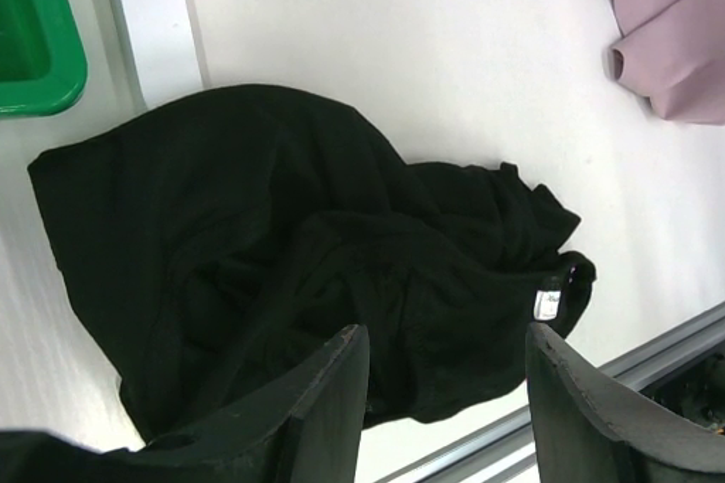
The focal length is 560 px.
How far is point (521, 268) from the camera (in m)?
0.346
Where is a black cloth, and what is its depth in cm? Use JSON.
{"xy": [247, 221], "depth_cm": 25.0}
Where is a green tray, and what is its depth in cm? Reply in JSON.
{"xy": [40, 87], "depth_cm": 20.2}
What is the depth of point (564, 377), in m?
0.103
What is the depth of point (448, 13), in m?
0.373
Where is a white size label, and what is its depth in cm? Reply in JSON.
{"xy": [545, 299], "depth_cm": 34.1}
